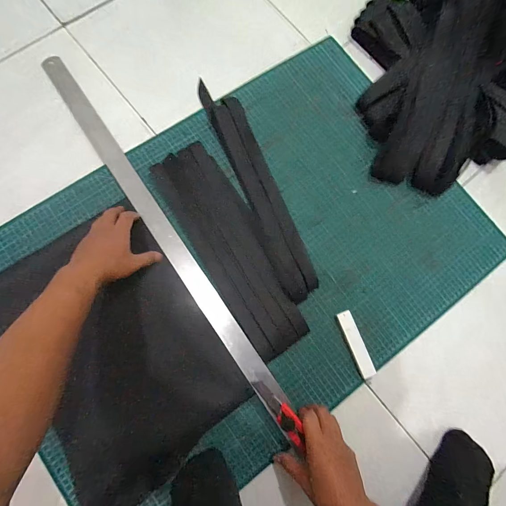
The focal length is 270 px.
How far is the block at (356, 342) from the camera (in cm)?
48.0
